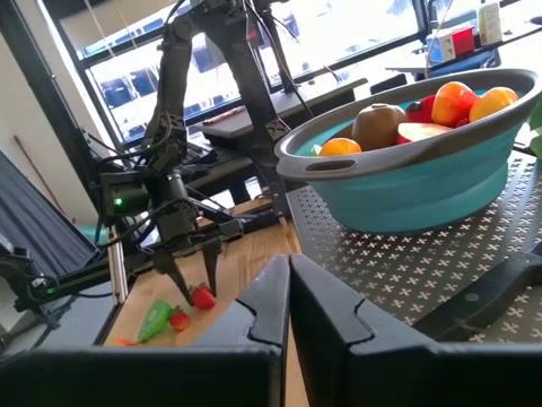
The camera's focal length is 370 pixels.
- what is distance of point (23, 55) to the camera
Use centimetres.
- 56.9 centimetres.
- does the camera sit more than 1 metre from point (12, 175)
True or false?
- True.
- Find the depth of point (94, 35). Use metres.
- 2.999 metres.
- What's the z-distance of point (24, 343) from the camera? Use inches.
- 94.6 inches.
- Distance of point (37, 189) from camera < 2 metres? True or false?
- False.
